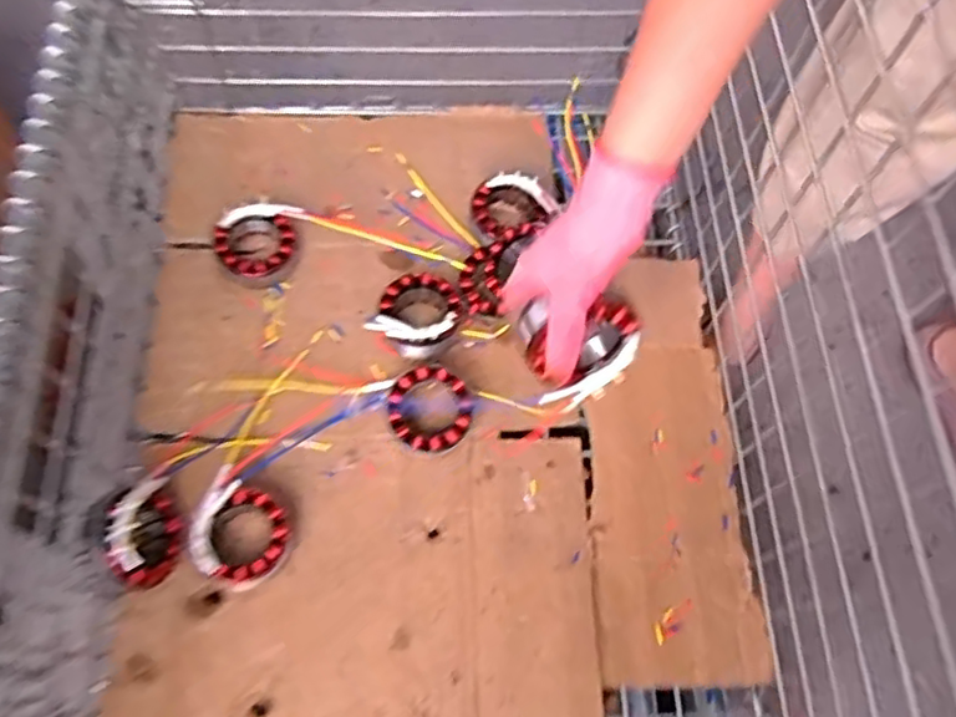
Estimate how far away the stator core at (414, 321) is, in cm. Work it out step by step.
Opposite edges: (449, 282), (395, 350)
Actual span ≈ 8.9 cm
Span in the image = √((449 − 395)² + (350 − 282)²) = 87 px
Focal length ≈ 780 px
Distance from the camera = focal length × actual span / span in the image = 780 × 8.9 / 87 = 79.8 cm
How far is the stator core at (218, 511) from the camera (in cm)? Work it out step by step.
Opposite edges: (237, 482), (237, 592)
Actual span ≈ 10.0 cm
Span in the image = 592 − 482 = 110 px
Distance from the camera = focal length × actual span / span in the image = 780 × 10.0 / 110 = 70.9 cm
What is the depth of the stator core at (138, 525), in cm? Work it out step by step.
Opposite edges: (145, 477), (145, 589)
Actual span ≈ 9.7 cm
Span in the image = 589 − 477 = 112 px
Distance from the camera = focal length × actual span / span in the image = 780 × 9.7 / 112 = 67.6 cm
